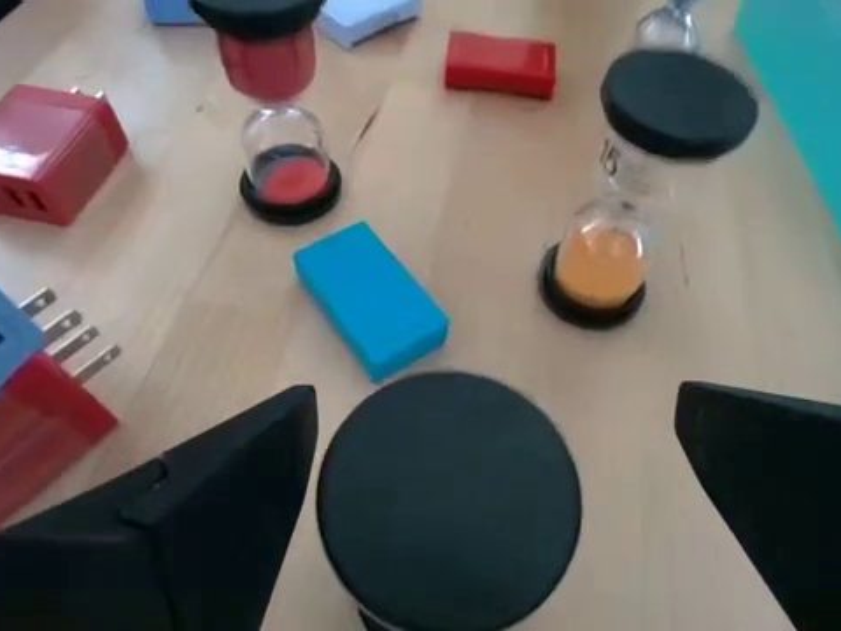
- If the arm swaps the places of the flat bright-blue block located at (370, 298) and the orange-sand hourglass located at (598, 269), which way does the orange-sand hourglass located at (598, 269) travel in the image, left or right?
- left
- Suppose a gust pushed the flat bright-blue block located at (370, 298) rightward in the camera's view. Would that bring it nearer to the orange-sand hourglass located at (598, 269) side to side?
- yes
